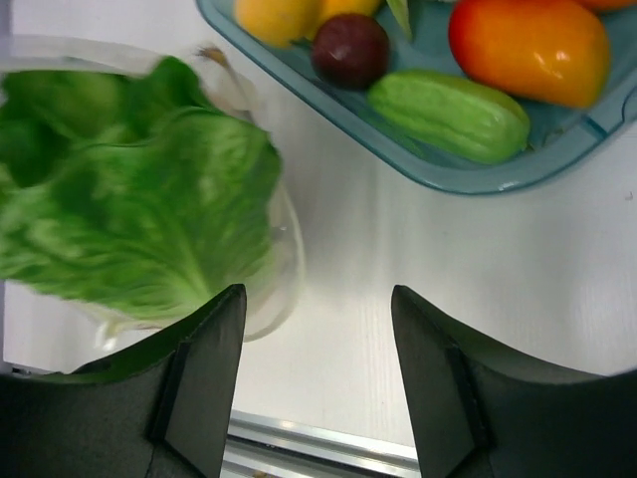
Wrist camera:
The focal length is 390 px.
- Would pulling the cucumber toward the lemon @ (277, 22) mean dragging it to the right in the image?
- No.
- To bring the lemon toward the cucumber, should the gripper drag it leftward in the image?
- No.
- Swinging the camera right or left would put the lettuce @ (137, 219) closer to the centre of view. Which is it?
- Left.
- When painting this scene from back to front, would the lettuce be painted before the cucumber?
- No.
- Pulling the lettuce toward the side edge of the photo it's closest to: right or left?
- Left.
- Suppose someone stood far beyond both objects, looking straight back toward the camera. Which would be nearer to them, the lettuce or the cucumber?
- The cucumber.
